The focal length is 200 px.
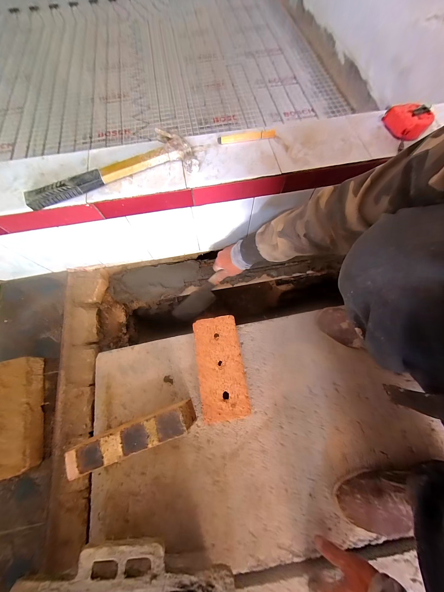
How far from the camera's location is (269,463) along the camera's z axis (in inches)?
18.20

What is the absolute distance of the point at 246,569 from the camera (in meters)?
0.41

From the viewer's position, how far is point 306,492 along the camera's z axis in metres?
0.44

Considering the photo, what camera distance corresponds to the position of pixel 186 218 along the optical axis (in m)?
0.55

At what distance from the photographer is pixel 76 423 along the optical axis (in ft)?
1.65

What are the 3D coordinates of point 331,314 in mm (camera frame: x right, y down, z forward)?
(296, 50, 542)

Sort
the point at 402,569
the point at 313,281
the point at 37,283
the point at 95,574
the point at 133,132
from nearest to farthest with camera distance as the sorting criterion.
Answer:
1. the point at 95,574
2. the point at 402,569
3. the point at 37,283
4. the point at 313,281
5. the point at 133,132

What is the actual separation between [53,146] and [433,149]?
2582 millimetres

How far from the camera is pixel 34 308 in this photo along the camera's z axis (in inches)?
22.60

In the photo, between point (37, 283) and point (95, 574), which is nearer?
point (95, 574)

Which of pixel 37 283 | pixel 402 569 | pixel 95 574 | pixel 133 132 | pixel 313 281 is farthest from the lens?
pixel 133 132

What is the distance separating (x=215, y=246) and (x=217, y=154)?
24.9 centimetres

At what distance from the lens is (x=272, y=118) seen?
6.725ft

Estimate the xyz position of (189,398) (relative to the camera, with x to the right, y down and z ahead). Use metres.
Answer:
(-0.083, 0.258, 0.508)

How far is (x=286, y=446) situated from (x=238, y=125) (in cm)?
261.4

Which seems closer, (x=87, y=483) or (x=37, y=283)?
(x=87, y=483)

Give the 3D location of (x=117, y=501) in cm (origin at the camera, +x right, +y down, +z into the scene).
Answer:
(-23.3, 45.8, 44.9)

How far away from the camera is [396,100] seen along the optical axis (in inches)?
61.04

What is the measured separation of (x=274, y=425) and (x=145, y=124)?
2576 mm

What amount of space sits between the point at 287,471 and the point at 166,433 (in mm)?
296

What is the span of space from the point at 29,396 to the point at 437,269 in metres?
0.73

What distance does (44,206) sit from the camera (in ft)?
1.28

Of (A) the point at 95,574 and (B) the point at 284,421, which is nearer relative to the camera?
(A) the point at 95,574
